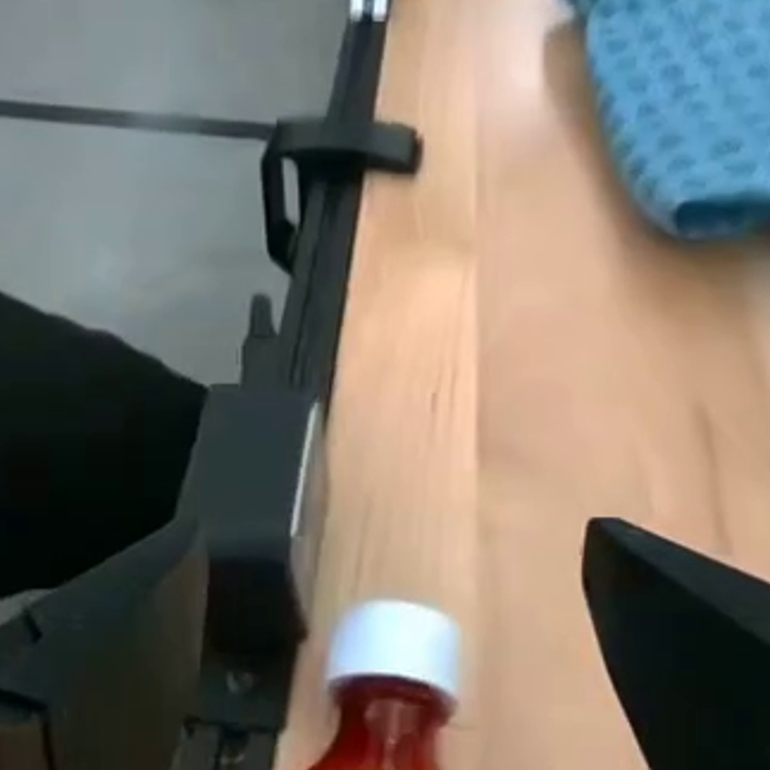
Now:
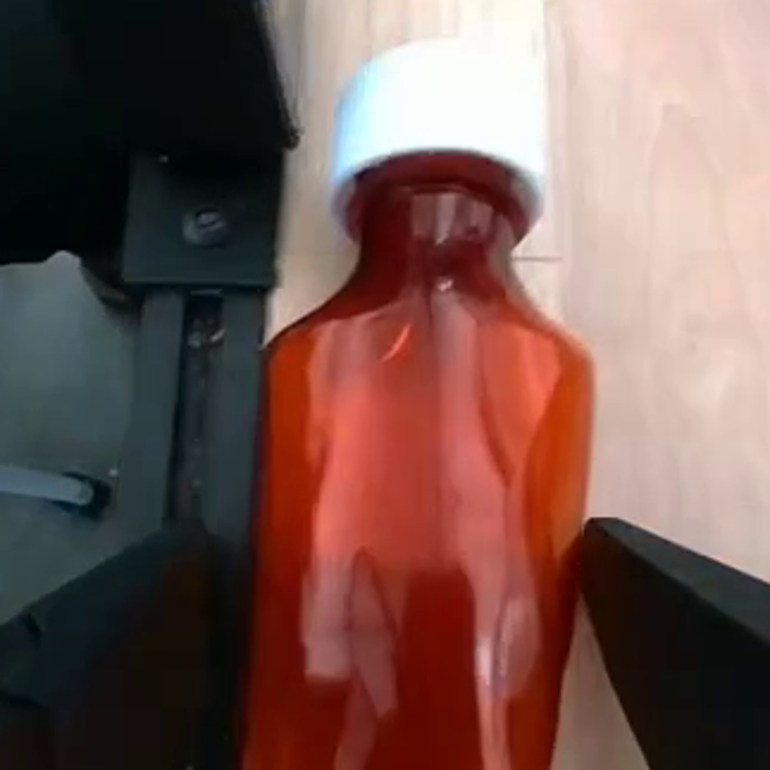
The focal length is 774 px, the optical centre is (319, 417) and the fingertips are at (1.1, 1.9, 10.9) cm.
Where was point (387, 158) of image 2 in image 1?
[364, 675]
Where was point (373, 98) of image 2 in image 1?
[359, 633]
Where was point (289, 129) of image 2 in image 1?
[301, 630]
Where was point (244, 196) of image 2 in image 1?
[270, 665]
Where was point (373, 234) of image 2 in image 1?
[356, 723]
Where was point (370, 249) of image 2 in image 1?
[346, 730]
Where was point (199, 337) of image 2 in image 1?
[227, 757]
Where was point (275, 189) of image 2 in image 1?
[290, 664]
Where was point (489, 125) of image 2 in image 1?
[432, 665]
